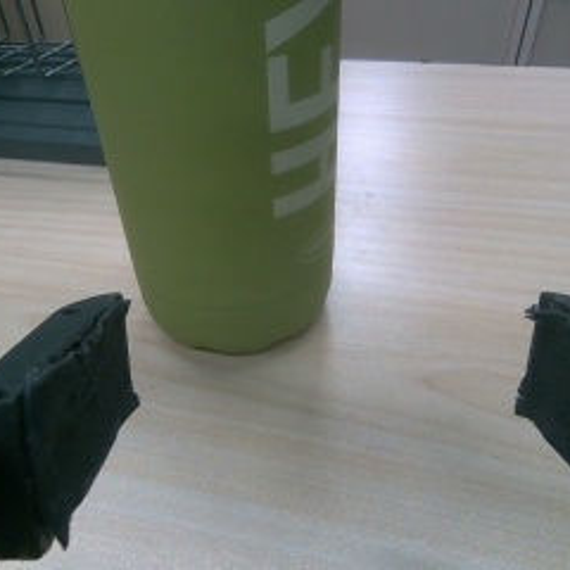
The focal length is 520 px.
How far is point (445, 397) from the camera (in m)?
0.165
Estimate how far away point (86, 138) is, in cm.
29.0
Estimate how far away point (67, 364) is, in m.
0.074
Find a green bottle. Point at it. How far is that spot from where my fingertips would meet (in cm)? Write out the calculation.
Where the fingertips would meet: at (319, 324), depth ≈ 11.2 cm
Green bottle: at (212, 72), depth ≈ 11.8 cm
Ahead = object depth - fingertip depth = 11.8 - 11.2 = 0.6 cm
Right of the fingertips ≈ -2.4 cm
Down from the fingertips ≈ -5.8 cm
Straight-line distance = √(ahead² + right² + down²) = √(0.6² + (-2.4)² + (-5.8)²) = 6.3 cm
